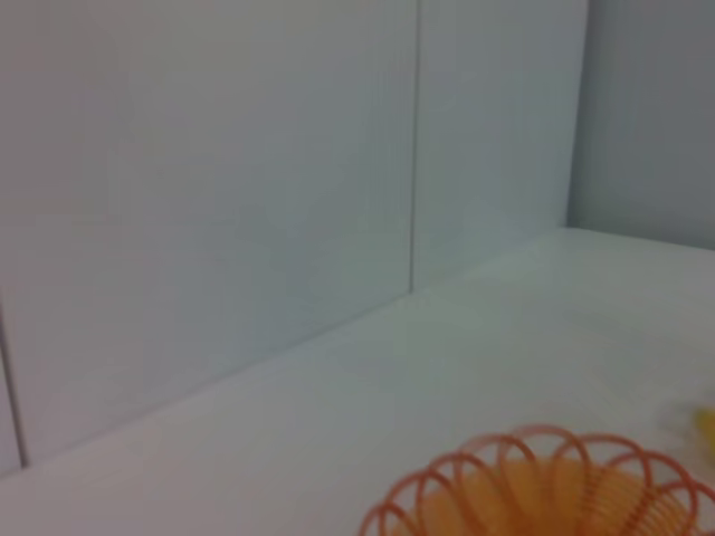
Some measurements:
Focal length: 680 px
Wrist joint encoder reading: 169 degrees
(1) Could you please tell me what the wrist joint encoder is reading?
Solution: The wrist joint encoder is reading 169 degrees.
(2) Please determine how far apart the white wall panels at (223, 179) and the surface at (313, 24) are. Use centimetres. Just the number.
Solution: 13
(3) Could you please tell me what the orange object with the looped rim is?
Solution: It looks like an orange woven-style basket with a looped rim.
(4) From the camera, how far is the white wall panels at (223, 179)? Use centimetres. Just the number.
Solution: 46
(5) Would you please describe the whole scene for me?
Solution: The view shows a plain white surface with pale, greyish-white panels rising behind it and a greyer panel at the far right. Part of an orange item with a looped edge is visible at the bottom, and a bit of something yellow shows at the right edge. The image is somewhat blurry, and the rest of the surface looks empty.
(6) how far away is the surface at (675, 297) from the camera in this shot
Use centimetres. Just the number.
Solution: 66
